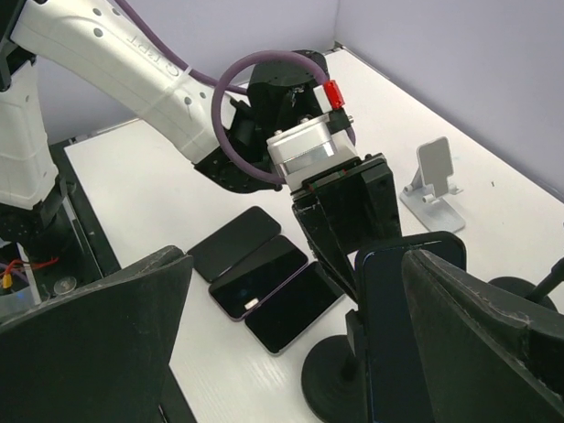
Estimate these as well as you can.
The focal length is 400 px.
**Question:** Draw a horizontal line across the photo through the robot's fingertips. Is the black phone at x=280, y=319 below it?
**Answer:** yes

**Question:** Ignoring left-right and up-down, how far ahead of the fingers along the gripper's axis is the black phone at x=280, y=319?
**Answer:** 14.2 cm

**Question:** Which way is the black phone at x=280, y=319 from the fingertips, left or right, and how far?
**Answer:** left 2.8 cm

